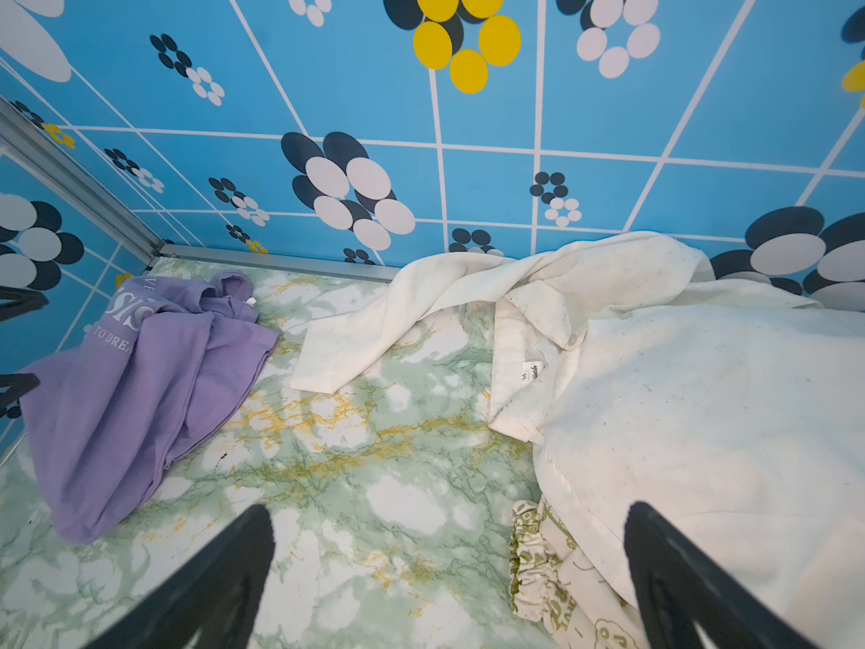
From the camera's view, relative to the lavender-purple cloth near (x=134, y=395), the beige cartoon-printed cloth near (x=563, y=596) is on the right.
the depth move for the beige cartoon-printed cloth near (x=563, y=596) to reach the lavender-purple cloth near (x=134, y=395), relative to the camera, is farther
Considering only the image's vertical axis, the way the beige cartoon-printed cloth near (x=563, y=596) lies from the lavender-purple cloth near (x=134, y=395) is down.
